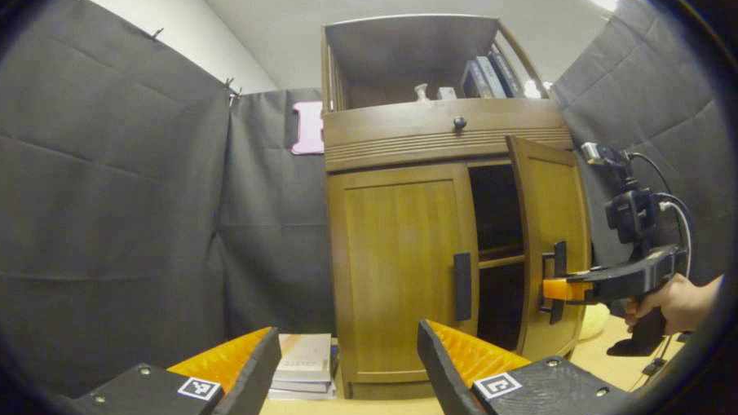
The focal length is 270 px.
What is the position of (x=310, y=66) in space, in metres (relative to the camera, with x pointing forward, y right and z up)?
(2.342, -0.589, 1.700)

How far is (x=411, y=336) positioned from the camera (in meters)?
0.480

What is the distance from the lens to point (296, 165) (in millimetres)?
1278

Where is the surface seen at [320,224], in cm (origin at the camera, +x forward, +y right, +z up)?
(119.8, -22.3, -9.2)

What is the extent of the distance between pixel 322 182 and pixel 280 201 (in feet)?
0.758

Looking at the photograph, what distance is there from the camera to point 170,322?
2.178 feet

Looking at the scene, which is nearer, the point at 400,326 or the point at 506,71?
the point at 400,326

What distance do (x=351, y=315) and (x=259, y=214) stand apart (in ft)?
2.761

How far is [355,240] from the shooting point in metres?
0.518

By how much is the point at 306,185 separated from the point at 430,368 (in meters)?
1.201

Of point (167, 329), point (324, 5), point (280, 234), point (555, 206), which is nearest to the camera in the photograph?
point (555, 206)

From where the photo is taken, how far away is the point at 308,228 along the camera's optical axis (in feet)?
3.890

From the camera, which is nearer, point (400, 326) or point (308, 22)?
point (400, 326)

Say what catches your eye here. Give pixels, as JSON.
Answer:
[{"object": "white room wall", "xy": [167, 18]}]

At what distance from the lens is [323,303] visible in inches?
43.72

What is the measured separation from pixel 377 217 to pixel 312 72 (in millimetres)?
2630

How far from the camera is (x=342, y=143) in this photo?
0.564 metres

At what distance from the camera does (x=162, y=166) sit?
2.646 feet
